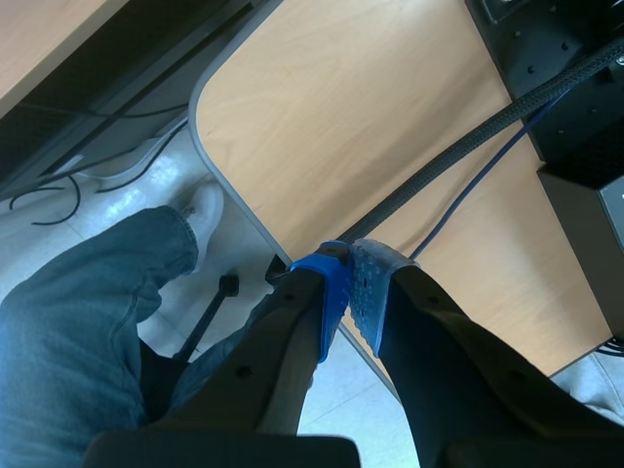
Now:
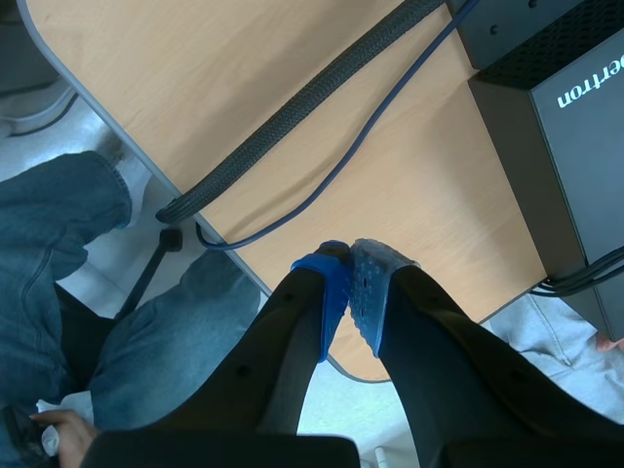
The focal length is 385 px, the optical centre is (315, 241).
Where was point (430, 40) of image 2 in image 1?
[505, 140]
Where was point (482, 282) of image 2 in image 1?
[549, 340]
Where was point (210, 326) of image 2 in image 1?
hidden
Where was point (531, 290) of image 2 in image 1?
[598, 348]
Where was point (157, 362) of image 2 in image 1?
hidden
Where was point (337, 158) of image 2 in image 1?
[424, 234]
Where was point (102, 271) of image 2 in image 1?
[165, 314]
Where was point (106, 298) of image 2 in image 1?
[166, 339]
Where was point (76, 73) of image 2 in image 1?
[223, 171]
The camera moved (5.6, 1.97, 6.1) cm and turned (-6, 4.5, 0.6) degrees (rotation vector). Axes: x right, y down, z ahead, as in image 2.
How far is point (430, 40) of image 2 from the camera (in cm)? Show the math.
Same point in image 1: (505, 140)
Lens distortion: small
Corrected for the turn = (505, 140) rotated by (6, -4.5, -0.6) degrees = (473, 98)
Disparity in y = 98 − 40 = 58 px
Pixels from centre = 98 − 241 = -143 px
Depth = (focal length × move down − pixels from centre × move ahead) / disparity = (385 × 1.97 − (-143) × 6.1) / 58 = (758.45 − (-872.3)) / 58 = 1630.75 / 58 = 28.1 cm
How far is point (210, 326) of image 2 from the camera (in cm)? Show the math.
Same point in image 1: hidden, so can't triangulate
Depth ≈ 63.7 cm
